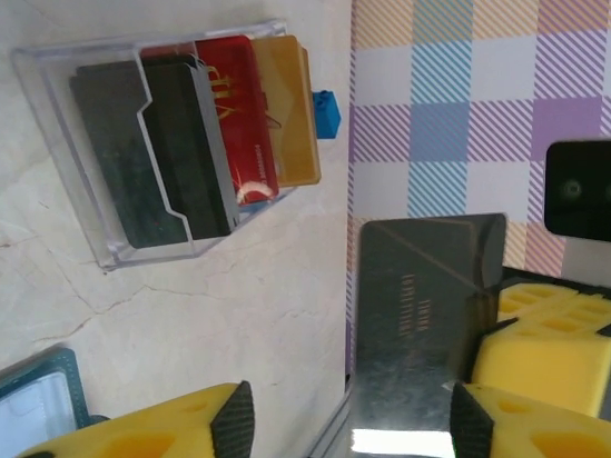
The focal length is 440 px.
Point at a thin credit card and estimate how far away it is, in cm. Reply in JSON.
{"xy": [229, 59], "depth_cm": 22.3}
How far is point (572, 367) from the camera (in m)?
0.12
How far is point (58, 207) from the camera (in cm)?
19.7
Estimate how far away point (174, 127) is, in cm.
19.9
